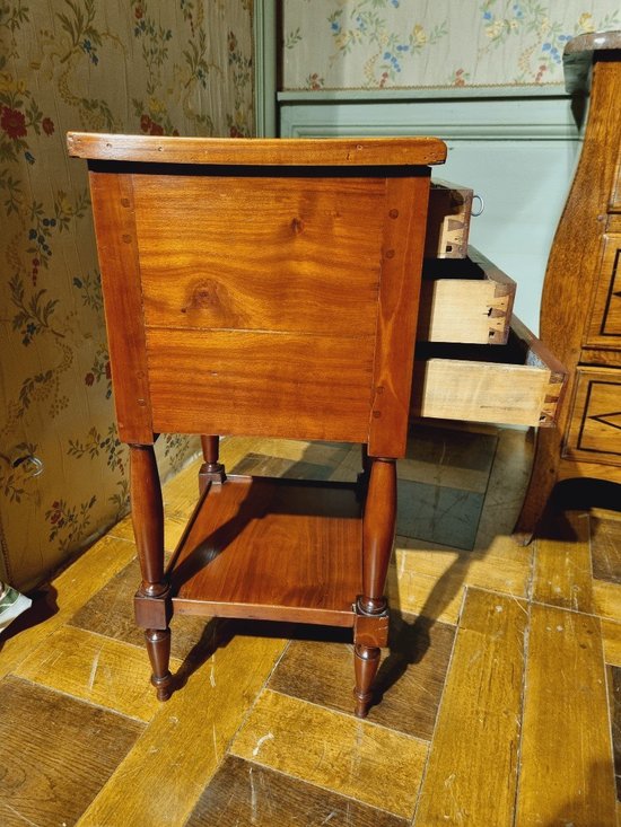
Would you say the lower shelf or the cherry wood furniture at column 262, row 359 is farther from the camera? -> lower shelf
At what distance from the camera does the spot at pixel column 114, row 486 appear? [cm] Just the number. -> 148.1
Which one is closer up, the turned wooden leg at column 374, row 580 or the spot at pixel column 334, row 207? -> spot at pixel column 334, row 207
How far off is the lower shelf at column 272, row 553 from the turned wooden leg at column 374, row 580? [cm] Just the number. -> 20.8
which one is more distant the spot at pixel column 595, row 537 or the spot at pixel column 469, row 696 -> spot at pixel column 595, row 537
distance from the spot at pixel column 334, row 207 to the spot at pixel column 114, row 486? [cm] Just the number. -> 84.5
